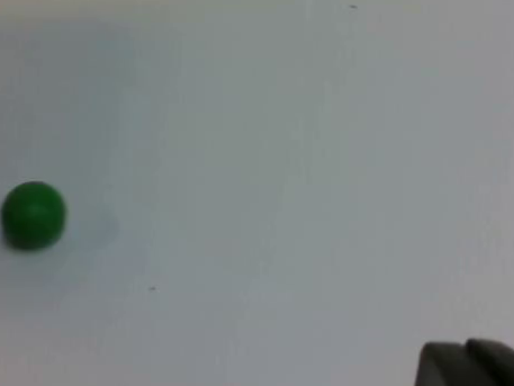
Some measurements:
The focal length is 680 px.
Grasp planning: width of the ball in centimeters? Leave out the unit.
4.2
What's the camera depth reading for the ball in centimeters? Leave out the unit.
44.9
